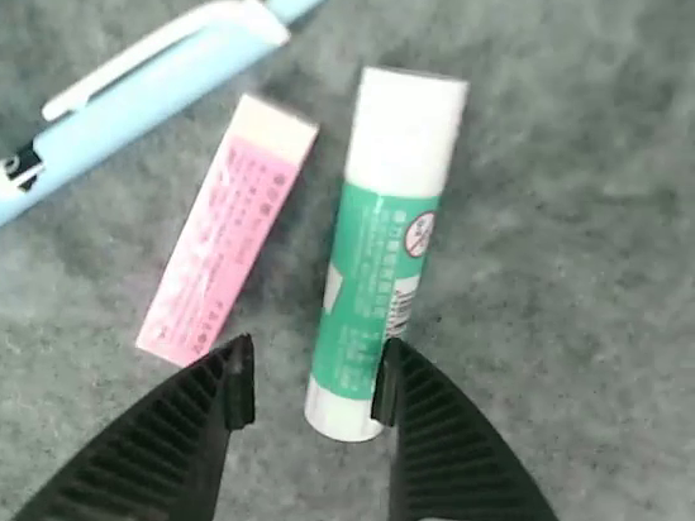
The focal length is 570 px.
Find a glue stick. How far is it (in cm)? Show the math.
Pixel: (385, 243)
Endpoints: (331, 246), (423, 265)
Size in pixels = sqrt((423 - 331)^2 + (265 - 246)^2) = 94 px
Physical size: about 2.0 cm
Depth = focal length * physical size / size in pixels = 570 * 2.0 / 94 = 12.1 cm
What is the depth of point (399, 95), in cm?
10.6
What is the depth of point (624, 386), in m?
0.145
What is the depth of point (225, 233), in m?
0.115
